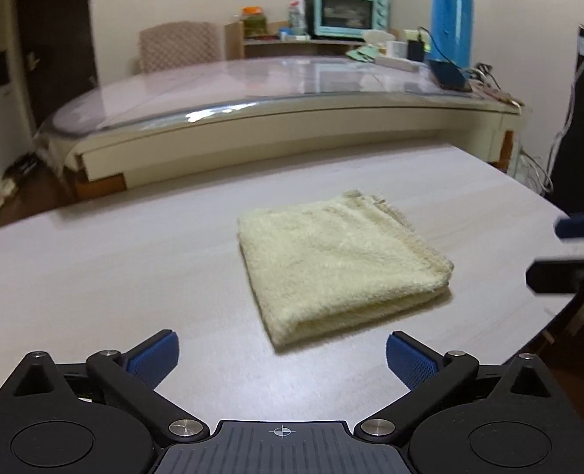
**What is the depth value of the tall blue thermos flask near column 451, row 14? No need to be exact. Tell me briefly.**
Around 667mm.

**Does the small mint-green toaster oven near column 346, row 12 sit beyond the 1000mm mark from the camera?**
yes

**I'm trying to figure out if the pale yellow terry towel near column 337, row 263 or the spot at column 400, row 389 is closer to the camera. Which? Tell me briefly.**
The spot at column 400, row 389, I think.

